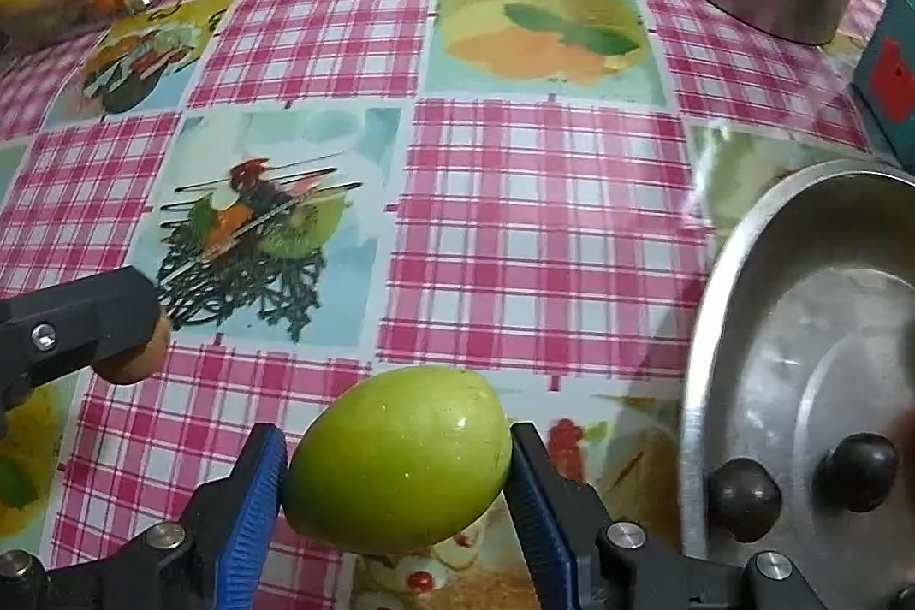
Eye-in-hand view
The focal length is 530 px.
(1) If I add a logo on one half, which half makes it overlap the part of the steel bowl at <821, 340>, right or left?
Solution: Right.
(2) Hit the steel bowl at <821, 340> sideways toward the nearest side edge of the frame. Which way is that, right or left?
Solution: Right.
